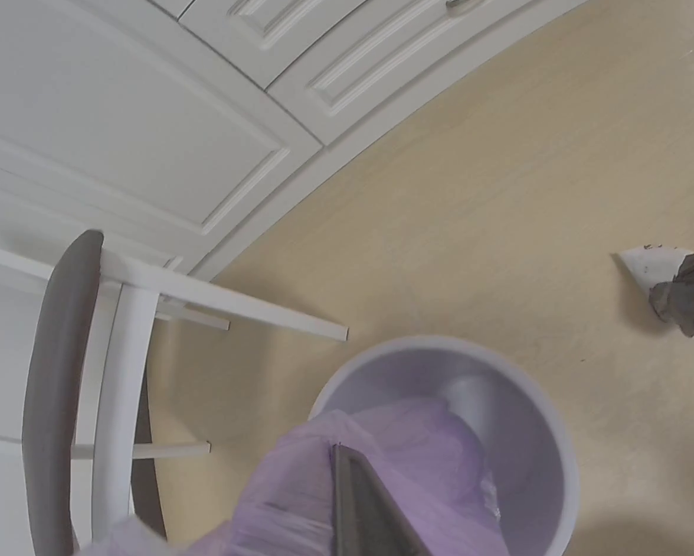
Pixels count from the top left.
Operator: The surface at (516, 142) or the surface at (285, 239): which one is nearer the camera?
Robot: surface at (516, 142)
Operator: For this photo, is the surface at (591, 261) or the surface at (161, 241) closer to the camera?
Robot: surface at (591, 261)
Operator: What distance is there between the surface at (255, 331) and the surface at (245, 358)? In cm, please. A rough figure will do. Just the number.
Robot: 7
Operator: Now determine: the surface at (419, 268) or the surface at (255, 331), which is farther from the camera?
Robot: surface at (255, 331)
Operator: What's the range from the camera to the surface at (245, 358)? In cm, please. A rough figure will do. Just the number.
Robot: 69
